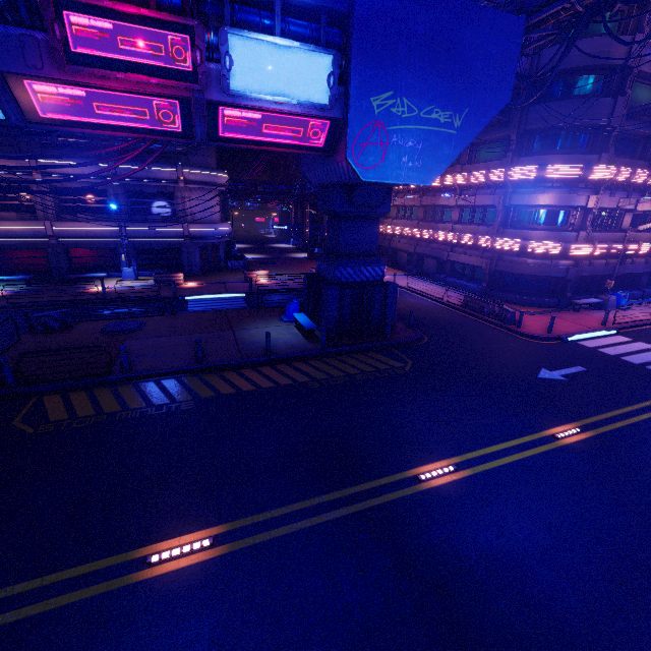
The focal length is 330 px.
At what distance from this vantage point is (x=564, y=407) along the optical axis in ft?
38.8

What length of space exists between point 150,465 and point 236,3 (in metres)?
13.9

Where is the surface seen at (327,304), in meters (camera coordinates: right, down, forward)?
(0.08, -1.04, 16.19)

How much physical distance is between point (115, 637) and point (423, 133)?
16120 mm

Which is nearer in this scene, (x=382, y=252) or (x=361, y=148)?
(x=361, y=148)

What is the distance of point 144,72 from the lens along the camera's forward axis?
30.0 feet

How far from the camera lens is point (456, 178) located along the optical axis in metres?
27.2

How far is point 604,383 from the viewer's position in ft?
44.6

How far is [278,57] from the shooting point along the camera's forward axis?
10016 mm

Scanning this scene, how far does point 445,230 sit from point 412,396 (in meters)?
22.0

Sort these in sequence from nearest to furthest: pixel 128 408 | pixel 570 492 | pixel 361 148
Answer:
1. pixel 570 492
2. pixel 128 408
3. pixel 361 148

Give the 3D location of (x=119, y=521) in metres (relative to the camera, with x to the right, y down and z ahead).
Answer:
(-4.45, 4.23, 7.03)

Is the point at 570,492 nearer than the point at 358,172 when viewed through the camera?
Yes

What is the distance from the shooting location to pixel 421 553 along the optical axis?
6578 millimetres

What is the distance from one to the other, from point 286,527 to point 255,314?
47.4 feet

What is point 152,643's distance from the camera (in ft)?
16.7

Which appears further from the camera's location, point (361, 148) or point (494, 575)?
point (361, 148)

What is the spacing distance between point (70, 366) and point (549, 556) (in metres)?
16.4

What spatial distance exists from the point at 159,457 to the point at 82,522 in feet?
6.84

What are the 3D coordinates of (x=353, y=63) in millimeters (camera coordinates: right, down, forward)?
(941, -8808, 10945)

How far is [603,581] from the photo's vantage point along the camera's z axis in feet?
20.3

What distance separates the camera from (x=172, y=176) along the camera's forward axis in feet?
88.6

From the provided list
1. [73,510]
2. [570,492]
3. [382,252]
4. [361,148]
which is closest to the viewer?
[73,510]
